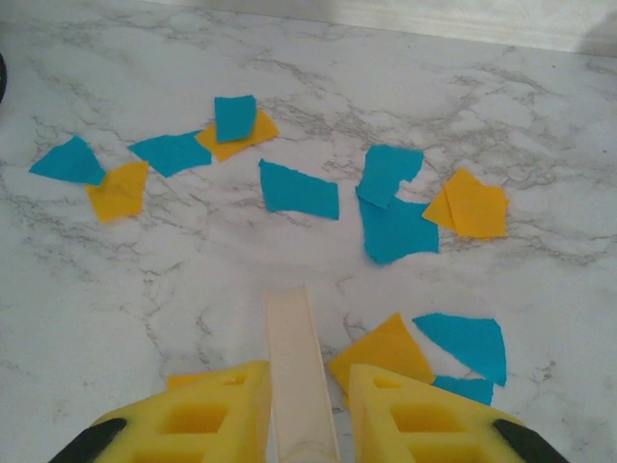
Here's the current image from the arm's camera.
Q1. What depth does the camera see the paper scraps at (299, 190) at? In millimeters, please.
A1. 316 millimeters

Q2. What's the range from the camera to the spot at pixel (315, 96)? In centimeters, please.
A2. 36.7 centimeters

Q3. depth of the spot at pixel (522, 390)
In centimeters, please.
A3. 25.0 centimeters

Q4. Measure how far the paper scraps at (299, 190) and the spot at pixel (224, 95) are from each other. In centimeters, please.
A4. 13.0 centimeters

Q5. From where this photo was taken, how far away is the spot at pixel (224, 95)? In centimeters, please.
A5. 36.3 centimeters

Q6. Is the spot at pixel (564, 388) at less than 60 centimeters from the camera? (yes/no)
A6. yes

